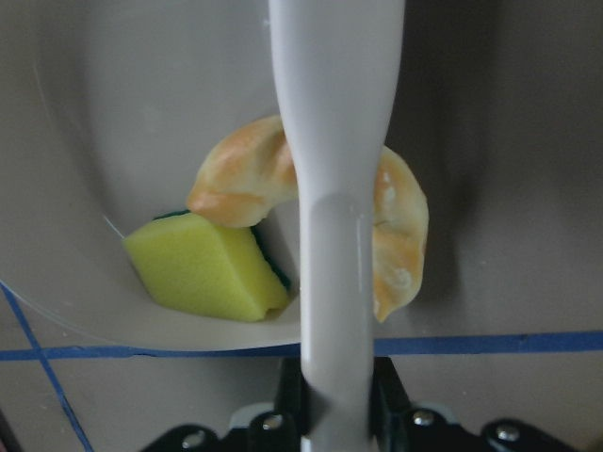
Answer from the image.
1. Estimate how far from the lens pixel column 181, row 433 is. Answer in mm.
105 millimeters
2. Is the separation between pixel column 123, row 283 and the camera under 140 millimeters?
No
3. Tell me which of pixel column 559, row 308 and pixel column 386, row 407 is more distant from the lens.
Pixel column 559, row 308
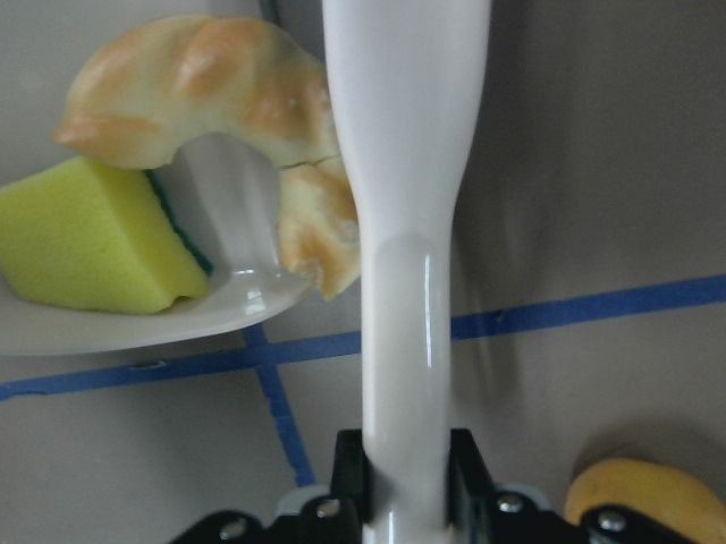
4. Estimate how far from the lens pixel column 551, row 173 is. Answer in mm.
171 millimeters
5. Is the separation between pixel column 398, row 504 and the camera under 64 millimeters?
No
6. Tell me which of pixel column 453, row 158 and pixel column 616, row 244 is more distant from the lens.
Pixel column 616, row 244
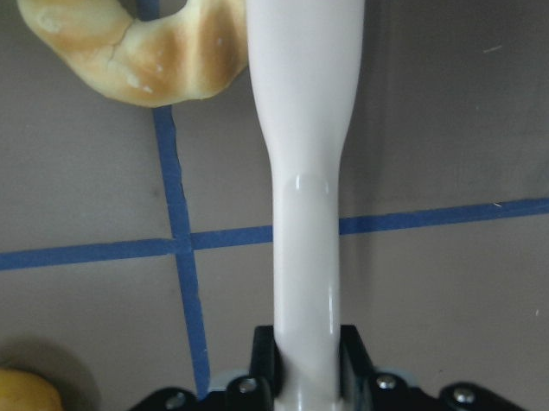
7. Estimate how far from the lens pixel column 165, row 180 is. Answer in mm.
202 millimeters
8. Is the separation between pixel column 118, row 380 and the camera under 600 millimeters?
Yes
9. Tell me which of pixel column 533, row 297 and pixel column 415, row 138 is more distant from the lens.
Pixel column 533, row 297
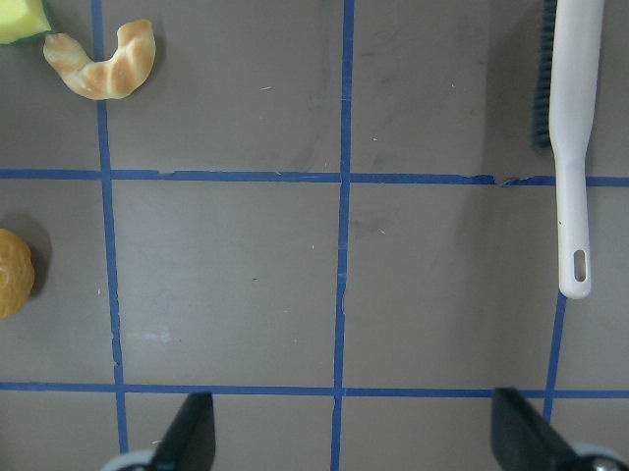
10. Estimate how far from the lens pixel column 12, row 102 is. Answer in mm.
453 millimeters
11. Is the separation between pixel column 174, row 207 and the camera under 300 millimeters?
No
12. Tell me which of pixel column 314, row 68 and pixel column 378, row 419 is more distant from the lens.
Pixel column 378, row 419
